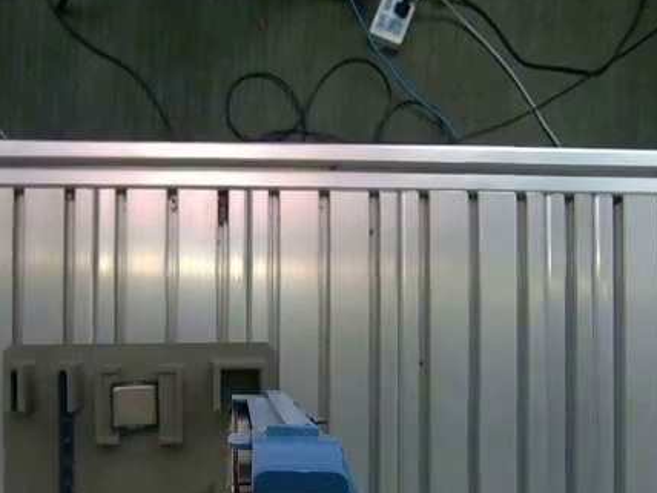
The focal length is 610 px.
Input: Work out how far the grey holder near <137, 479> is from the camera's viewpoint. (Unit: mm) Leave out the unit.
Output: 465
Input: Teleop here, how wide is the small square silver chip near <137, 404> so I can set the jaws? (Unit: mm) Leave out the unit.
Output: 33
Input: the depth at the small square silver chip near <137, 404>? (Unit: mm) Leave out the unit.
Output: 455
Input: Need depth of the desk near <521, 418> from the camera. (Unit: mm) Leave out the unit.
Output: 484
